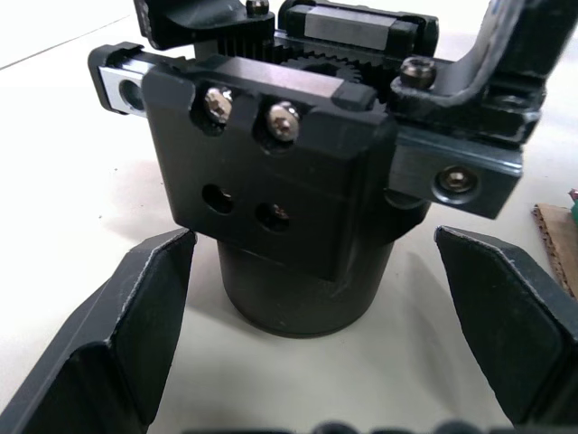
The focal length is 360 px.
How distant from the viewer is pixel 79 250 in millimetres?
110

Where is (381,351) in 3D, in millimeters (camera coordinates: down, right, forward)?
(34, 23, 89)

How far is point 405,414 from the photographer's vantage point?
7.8cm

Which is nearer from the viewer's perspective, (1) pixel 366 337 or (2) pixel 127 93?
(2) pixel 127 93

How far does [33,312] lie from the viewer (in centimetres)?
9.5

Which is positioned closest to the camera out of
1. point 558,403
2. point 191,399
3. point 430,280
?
point 558,403

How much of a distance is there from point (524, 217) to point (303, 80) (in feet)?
0.356

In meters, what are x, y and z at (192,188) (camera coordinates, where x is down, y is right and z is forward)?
(-0.005, -0.017, 0.062)

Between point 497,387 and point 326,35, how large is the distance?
0.266ft

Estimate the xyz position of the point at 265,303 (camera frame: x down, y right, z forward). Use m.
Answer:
(0.021, -0.005, 0.084)

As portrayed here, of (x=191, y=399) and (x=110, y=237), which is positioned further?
(x=110, y=237)

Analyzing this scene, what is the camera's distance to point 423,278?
0.345ft

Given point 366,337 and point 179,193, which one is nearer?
point 179,193

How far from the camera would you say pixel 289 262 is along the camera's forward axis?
0.062 metres

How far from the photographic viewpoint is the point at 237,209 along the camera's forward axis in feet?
0.198

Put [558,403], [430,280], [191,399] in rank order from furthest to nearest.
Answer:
1. [430,280]
2. [191,399]
3. [558,403]

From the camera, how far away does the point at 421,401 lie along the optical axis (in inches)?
3.15

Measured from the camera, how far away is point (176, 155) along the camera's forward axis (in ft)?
0.197

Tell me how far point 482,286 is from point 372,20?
60 millimetres

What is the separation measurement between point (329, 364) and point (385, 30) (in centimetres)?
7.6

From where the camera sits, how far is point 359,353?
8.9 centimetres

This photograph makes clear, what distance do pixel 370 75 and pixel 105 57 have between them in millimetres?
52

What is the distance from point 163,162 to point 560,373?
0.244ft
